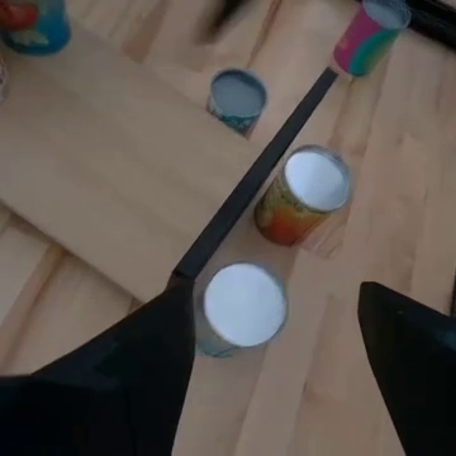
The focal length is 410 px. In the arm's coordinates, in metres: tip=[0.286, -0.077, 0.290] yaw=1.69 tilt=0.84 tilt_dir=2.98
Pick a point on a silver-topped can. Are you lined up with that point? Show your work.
Silver-topped can: at (241, 304)
Going straight down, the gripper lands at: (159, 391)
Error right in the picture ~ 0.047 m
Error up in the picture ~ 0.058 m
Picture right, in the arm's axes = (cos(yaw), sin(yaw)) = (cos(1.69), sin(1.69)) = (-0.119, 0.993)
Picture up, in the arm's axes = (-sin(yaw), cos(yaw)) = (-0.993, -0.119)
Move = error right * picture right + error up * picture up = 0.047 * (-0.119, 0.993) + 0.058 * (-0.993, -0.119) = (-0.063, 0.040) m
Goal = tip + move = (0.286, -0.077) + (-0.063, 0.040) = (0.223, -0.037) m
Distance to move = sqrt((-0.063)**2 + 0.040**2) = 0.075 m
Lined up (within 0.02 m)? 0.075 >= 0.02, so no
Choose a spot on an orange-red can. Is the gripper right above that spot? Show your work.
Orange-red can: at (307, 194)
Going straight down, the gripper lands at: (159, 391)
Error right in the picture ~ 0.105 m
Error up in the picture ~ 0.161 m
Picture right, in the arm's axes = (cos(yaw), sin(yaw)) = (cos(1.69), sin(1.69)) = (-0.119, 0.993)
Picture up, in the arm's axes = (-sin(yaw), cos(yaw)) = (-0.993, -0.119)
Move = error right * picture right + error up * picture up = 0.105 * (-0.119, 0.993) + 0.161 * (-0.993, -0.119) = (-0.172, 0.085) m
Goal = tip + move = (0.286, -0.077) + (-0.172, 0.085) = (0.114, 0.008) m
Distance to move = sqrt((-0.172)**2 + 0.085**2) = 0.192 m
Lined up (within 0.02 m)? 0.192 >= 0.02, so no
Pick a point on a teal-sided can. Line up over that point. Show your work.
Teal-sided can: at (236, 103)
Going straight down, the gripper lands at: (159, 391)
Error right in the picture ~ 0.049 m
Error up in the picture ~ 0.287 m
Picture right, in the arm's axes = (cos(yaw), sin(yaw)) = (cos(1.69), sin(1.69)) = (-0.119, 0.993)
Picture up, in the arm's axes = (-sin(yaw), cos(yaw)) = (-0.993, -0.119)
Move = error right * picture right + error up * picture up = 0.049 * (-0.119, 0.993) + 0.287 * (-0.993, -0.119) = (-0.291, 0.015) m
Goal = tip + move = (0.286, -0.077) + (-0.291, 0.015) = (-0.005, -0.062) m
Distance to move = sqrt((-0.291)**2 + 0.015**2) = 0.291 m
Lined up already (within 0.02 m)? 0.291 >= 0.02, so no
